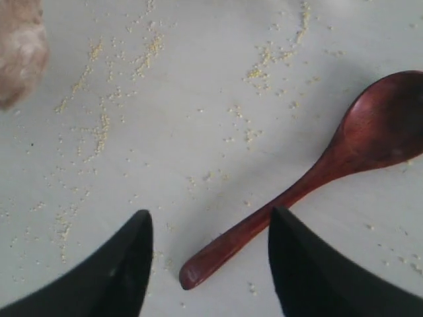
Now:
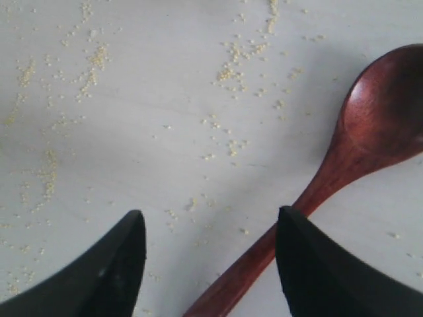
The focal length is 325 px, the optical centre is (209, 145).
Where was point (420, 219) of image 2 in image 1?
[393, 218]
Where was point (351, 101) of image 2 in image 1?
[354, 111]
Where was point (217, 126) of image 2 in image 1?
[239, 116]
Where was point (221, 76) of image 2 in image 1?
[251, 75]
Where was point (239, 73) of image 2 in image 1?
[266, 74]
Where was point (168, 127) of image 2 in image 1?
[201, 110]
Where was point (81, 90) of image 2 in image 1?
[136, 70]
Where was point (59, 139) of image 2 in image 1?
[113, 107]
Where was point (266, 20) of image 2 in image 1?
[297, 32]
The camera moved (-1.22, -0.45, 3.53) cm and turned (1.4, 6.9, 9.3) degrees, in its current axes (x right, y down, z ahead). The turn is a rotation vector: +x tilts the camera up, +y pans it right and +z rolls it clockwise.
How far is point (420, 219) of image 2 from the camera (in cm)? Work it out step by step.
In image 1: (393, 218)
Lens distortion: small
Without the rotation = (393, 218) rotated by (-1.4, -6.9, -9.3) degrees = (354, 196)
Parallax in x = 354 - 420 = -66 px
Pixels from centre = 354 - 209 = 145 px
Depth = (focal length * move right - pixels from centre * move ahead) / parallax = (325 * (-1.22) - 145 * 3.53) / (-66) = (-396.5 - 511.85) / (-66) = -908.35 / (-66) = 13.8 cm
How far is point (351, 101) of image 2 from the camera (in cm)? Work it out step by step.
In image 1: (354, 111)
Lens distortion: small
Without the rotation = (354, 111) rotated by (-1.4, -6.9, -9.3) degrees = (303, 101)
Parallax in x = 303 - 351 = -48 px
Pixels from centre = 303 - 209 = 94 px
Depth = (focal length * move right - pixels from centre * move ahead) / parallax = (325 * (-1.22) - 94 * 3.53) / (-48) = (-396.5 - 331.82) / (-48) = -728.32 / (-48) = 15.2 cm
